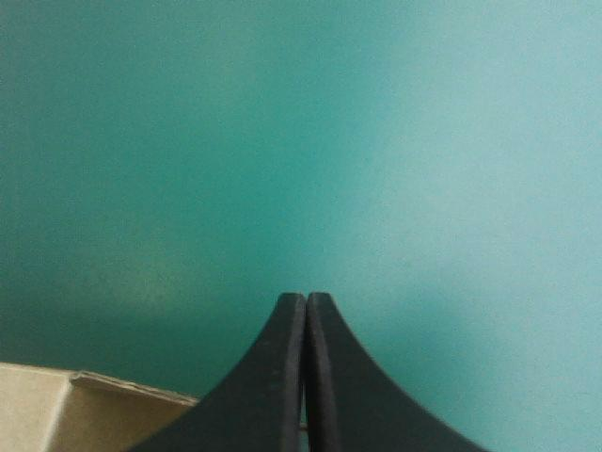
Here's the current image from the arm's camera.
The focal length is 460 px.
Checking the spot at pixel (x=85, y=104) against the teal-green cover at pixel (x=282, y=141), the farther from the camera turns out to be the spot at pixel (x=85, y=104).
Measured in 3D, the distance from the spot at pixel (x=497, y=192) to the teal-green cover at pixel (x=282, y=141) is 14 cm.
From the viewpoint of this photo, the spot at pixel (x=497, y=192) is 28 cm away.
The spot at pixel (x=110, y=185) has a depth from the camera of 35 cm.
